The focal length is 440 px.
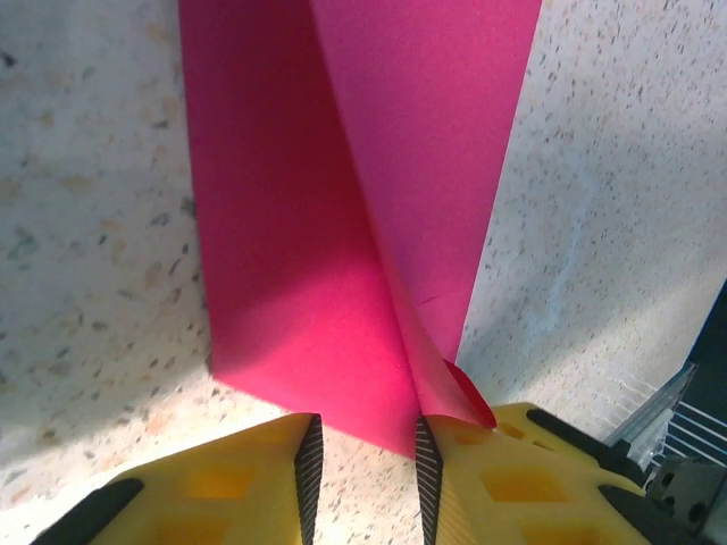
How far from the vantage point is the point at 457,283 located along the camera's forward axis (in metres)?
0.15

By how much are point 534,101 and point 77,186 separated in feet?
0.42

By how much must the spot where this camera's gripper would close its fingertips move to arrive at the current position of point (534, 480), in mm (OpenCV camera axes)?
(25, -2, -26)

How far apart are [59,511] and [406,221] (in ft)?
0.34

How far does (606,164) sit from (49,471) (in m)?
0.21

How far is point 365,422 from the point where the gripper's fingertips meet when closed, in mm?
57

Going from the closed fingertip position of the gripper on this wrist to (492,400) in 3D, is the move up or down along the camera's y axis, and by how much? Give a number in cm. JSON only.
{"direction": "down", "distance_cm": 2.7}

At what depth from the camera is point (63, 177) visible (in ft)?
0.23

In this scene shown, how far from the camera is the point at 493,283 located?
168 millimetres

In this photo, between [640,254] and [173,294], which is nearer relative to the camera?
[173,294]

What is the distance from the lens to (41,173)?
0.222 feet

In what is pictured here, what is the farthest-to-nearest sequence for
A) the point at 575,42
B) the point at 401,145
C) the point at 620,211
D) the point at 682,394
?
1. the point at 682,394
2. the point at 620,211
3. the point at 575,42
4. the point at 401,145

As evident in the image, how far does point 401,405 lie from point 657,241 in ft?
0.73

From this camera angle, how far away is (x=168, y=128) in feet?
0.25

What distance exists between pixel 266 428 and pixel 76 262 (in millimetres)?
44

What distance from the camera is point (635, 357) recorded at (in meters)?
0.36

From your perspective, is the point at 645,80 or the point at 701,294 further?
the point at 701,294

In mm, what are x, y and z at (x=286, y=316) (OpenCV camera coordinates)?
(-18, 11, 107)

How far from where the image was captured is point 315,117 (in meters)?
0.09

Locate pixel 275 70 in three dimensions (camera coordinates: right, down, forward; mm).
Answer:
(-17, -38, 83)

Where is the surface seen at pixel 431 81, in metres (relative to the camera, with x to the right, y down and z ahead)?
(0.017, -0.047, 0.108)

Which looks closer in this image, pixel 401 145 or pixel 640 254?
pixel 401 145

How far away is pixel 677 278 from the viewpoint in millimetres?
349

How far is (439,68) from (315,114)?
0.04 meters

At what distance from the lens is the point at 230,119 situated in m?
0.08

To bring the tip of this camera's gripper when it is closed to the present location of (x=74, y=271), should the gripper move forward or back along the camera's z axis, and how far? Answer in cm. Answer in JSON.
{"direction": "back", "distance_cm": 1.7}

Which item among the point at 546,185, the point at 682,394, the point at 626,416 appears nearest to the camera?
the point at 546,185
